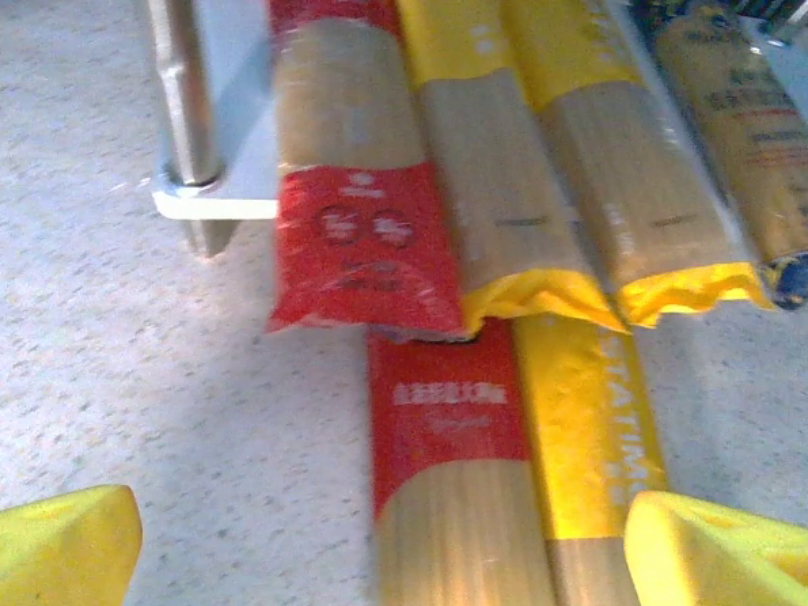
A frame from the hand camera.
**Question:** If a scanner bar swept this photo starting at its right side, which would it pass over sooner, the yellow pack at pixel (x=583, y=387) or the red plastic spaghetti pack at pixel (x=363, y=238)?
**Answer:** the yellow pack

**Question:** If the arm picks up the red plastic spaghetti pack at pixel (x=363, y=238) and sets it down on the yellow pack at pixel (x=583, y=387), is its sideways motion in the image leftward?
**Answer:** no

